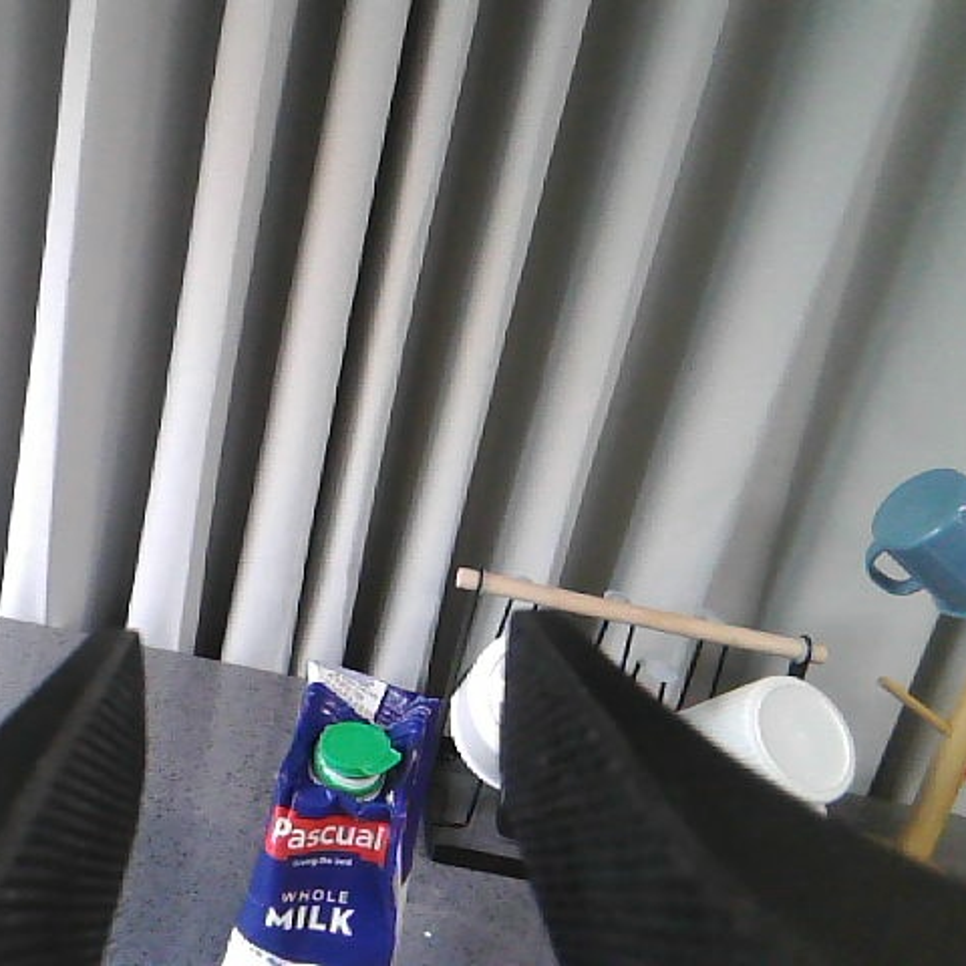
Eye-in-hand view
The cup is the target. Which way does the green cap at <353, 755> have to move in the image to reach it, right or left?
Right.
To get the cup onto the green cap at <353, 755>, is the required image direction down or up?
Down.
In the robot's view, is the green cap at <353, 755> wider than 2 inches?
No.
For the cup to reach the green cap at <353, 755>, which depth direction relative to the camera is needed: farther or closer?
Closer.
